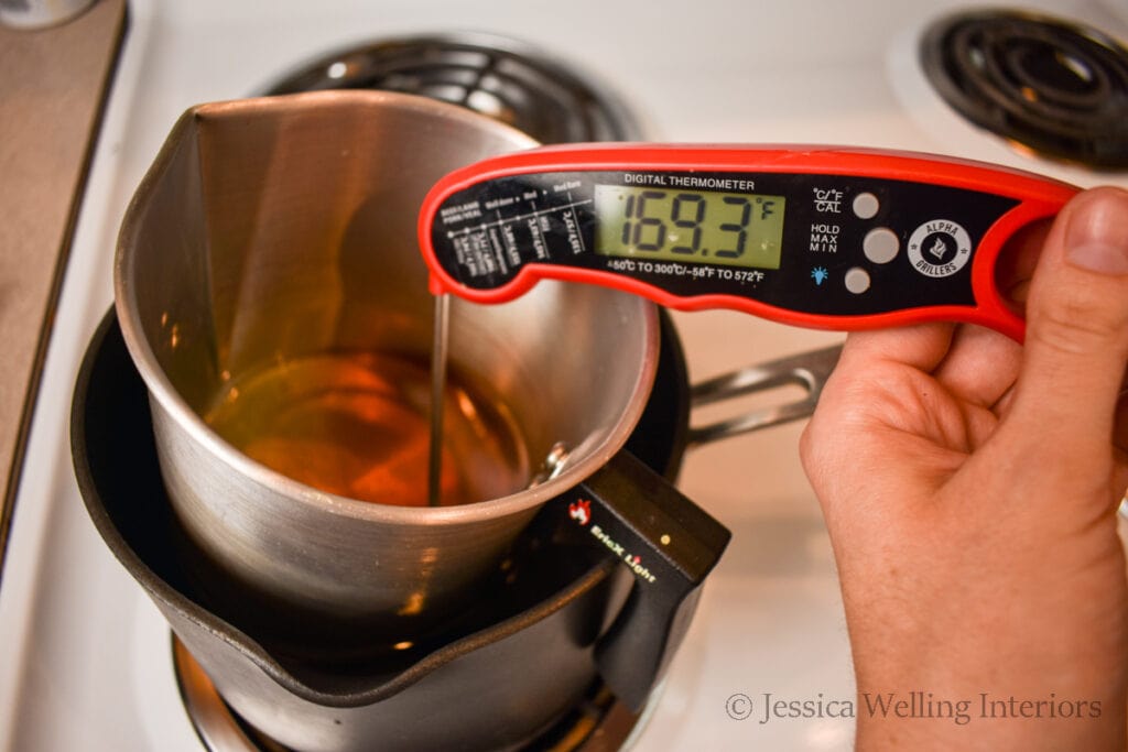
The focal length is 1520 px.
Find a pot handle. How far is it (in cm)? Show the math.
Position in the image: (653, 564)
Endpoints: (632, 456), (640, 708)
Apparent size = sqrt((640 - 632)^2 + (708 - 456)^2) = 252 px
Physical size ≈ 6.1 cm
Depth = focal length * physical size / apparent size = 1520 * 6.1 / 252 = 36.8 cm
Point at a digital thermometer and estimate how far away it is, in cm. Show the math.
Position in the image: (739, 229)
Endpoints: (423, 220), (1050, 216)
Apparent size = sqrt((1050 - 423)^2 + (220 - 216)^2) = 627 px
Physical size ≈ 15.4 cm
Depth = focal length * physical size / apparent size = 1520 * 15.4 / 627 = 37.3 cm
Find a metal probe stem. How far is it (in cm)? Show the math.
Position in the image: (436, 394)
Endpoints: (432, 505), (443, 293)
Apparent size = sqrt((443 - 432)^2 + (505 - 293)^2) = 212 px
Physical size ≈ 6.4 cm
Depth = focal length * physical size / apparent size = 1520 * 6.4 / 212 = 45.9 cm
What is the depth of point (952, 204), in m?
0.362
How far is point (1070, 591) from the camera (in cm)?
34.8
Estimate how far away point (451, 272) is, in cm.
41.0
